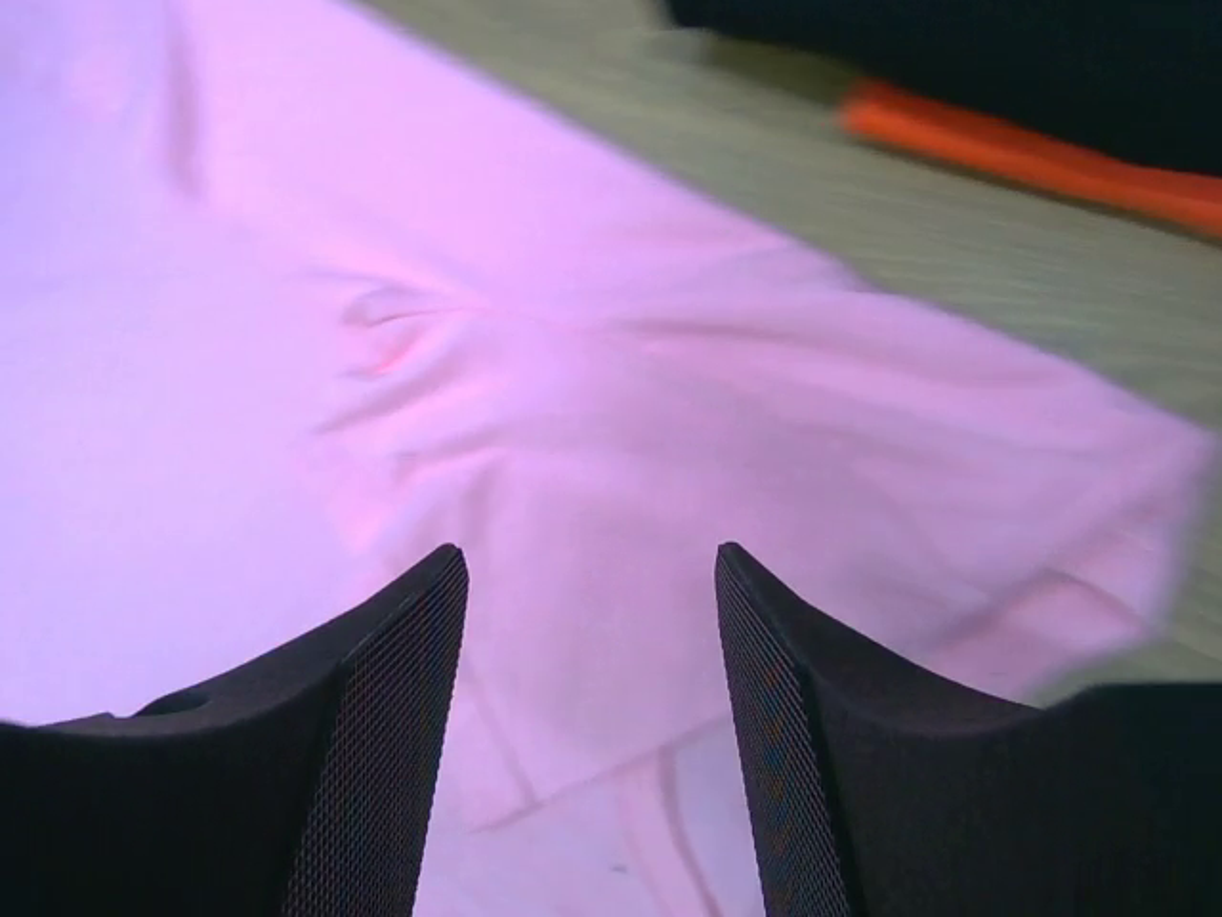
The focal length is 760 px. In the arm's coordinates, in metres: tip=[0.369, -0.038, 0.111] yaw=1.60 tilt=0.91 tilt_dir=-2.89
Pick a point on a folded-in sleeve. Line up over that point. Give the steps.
Folded-in sleeve: at (631, 383)
Going straight down, the gripper lands at: (680, 525)
Offset right in the image ≈ -0.016 m
Offset up in the image ≈ 0.044 m
Image right, in the arm's axes = (cos(yaw), sin(yaw)) = (cos(1.60), sin(1.60)) = (-0.029, 1.000)
Image up, in the arm's axes = (-sin(yaw), cos(yaw)) = (-1.000, -0.029)
Move = offset right × image right + offset up × image up = -0.016 × (-0.029, 1.000) + 0.044 × (-1.000, -0.029) = (-0.044, -0.017) m
New position = tip + move = (0.369, -0.038) + (-0.044, -0.017) = (0.325, -0.055) m
Length of the move = √((-0.044)² + (-0.017)²) = 0.047 m
Lined up before the move (within 0.02 m)? 0.047 ≥ 0.02, so no
